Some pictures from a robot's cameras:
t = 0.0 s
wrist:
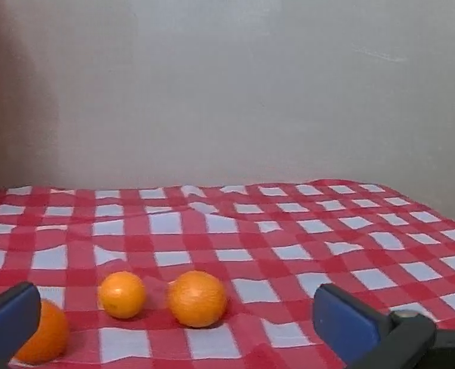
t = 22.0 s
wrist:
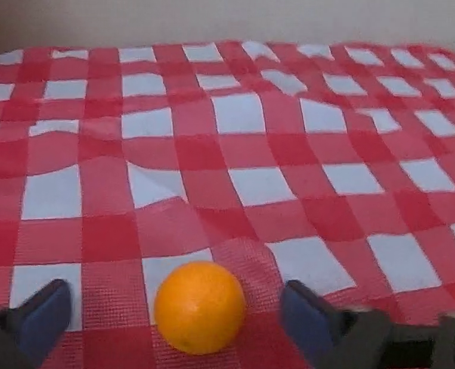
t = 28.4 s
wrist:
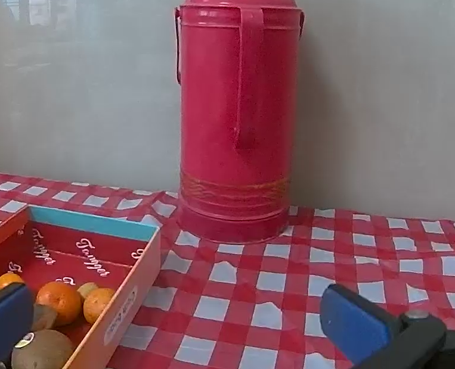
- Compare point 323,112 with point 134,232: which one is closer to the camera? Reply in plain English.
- Point 134,232 is nearer the lens.
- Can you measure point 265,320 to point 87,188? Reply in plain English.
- Best guess: 15.5in.
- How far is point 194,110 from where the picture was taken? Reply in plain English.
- 20.4in or so.
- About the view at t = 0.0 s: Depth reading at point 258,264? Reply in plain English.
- It's 15.3in away.
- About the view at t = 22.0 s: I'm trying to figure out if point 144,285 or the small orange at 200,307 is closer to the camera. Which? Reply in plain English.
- The small orange at 200,307.
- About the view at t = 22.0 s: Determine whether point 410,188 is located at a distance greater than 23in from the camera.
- Nope
